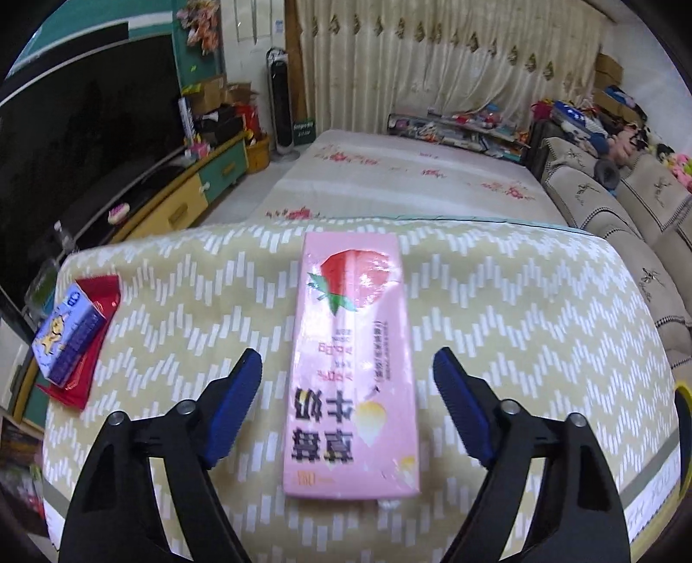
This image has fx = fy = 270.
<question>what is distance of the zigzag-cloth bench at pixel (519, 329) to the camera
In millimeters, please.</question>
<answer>152 mm</answer>
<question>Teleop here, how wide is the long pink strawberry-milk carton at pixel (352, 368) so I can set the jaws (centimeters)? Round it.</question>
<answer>5 cm</answer>
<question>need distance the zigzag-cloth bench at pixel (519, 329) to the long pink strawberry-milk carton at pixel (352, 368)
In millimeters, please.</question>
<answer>130 mm</answer>
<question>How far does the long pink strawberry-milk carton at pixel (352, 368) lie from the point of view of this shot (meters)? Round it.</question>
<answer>0.10 m</answer>
